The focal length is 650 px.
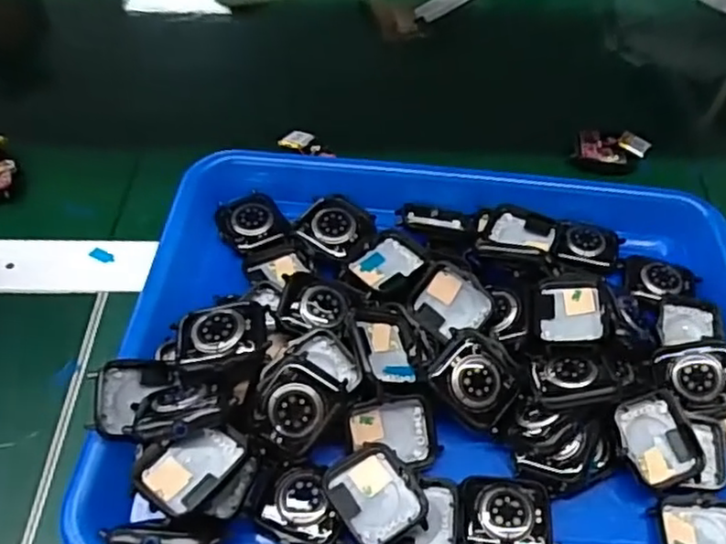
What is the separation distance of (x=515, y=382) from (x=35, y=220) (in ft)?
1.050

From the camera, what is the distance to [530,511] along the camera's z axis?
0.942ft

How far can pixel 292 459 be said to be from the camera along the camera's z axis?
0.987 feet

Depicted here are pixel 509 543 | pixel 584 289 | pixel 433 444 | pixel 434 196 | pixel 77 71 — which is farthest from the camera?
pixel 77 71

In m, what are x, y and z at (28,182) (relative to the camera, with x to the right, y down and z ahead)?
(-0.219, -0.059, 0.451)

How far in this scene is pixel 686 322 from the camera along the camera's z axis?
13.93 inches

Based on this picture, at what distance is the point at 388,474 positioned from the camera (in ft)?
0.977

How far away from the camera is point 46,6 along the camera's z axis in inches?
53.52

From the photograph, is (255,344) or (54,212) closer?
(255,344)

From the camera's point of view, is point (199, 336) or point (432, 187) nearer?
point (199, 336)

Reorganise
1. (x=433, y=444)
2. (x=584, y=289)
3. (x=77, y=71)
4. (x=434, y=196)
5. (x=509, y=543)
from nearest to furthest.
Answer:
(x=509, y=543) < (x=433, y=444) < (x=584, y=289) < (x=434, y=196) < (x=77, y=71)

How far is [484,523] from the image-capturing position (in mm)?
283

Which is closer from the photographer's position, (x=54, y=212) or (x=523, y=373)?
(x=523, y=373)

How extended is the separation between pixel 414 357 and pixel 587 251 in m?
0.132

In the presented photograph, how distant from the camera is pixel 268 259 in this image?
0.380 meters

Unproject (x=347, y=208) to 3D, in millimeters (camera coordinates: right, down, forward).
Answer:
(-9, -37, 383)

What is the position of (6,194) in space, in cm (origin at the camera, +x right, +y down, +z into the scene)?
(-22.9, -5.0, 44.4)

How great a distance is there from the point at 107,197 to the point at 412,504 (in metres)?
0.285

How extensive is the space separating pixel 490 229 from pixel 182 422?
0.207 metres

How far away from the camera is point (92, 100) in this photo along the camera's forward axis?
142.4cm

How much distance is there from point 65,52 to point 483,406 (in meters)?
1.377

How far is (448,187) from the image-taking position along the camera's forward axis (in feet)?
1.408

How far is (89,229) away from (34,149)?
8.1 centimetres
